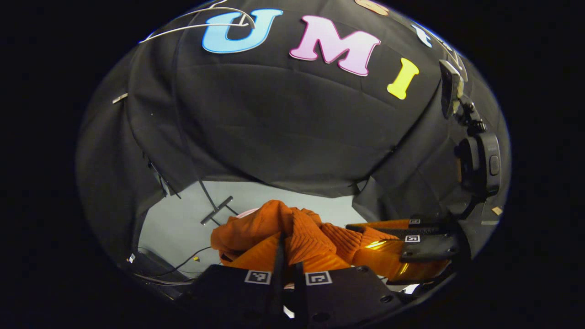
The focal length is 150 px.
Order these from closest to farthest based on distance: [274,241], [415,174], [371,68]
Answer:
[274,241] → [371,68] → [415,174]

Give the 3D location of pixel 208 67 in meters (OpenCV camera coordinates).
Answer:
(-0.348, -0.467, 0.395)

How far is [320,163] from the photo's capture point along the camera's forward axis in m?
0.874

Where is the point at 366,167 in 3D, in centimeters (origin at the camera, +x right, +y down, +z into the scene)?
(49.3, 0.8, 88.0)

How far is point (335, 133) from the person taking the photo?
69.4 centimetres

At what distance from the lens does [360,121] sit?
0.629 metres

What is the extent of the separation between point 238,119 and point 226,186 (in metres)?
0.672

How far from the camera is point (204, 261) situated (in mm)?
622

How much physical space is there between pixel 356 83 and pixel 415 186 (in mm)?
710

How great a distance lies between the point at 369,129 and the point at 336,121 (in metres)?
0.188

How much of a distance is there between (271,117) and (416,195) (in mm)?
920

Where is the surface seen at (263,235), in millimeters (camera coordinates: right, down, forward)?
(-35, 95, 158)

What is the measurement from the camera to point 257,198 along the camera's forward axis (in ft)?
3.391

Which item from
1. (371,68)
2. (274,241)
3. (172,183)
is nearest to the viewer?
(274,241)

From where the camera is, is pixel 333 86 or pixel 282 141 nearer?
pixel 333 86

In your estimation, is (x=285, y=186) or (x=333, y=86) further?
(x=285, y=186)

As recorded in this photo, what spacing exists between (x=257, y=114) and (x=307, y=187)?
67.2cm

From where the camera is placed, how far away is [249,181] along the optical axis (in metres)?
1.108

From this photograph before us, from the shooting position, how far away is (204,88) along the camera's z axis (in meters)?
0.477

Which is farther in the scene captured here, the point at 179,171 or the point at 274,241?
the point at 179,171

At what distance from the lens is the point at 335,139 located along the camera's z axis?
2.379ft

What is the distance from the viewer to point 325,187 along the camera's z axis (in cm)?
104.5

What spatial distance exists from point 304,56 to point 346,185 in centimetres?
96.4
